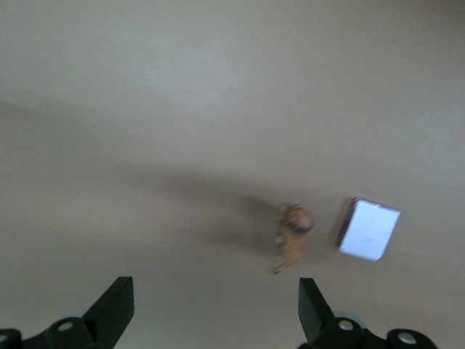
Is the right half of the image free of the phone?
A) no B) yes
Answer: A
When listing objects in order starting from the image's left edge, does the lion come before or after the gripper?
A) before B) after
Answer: B
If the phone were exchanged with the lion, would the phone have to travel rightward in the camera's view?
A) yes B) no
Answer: B
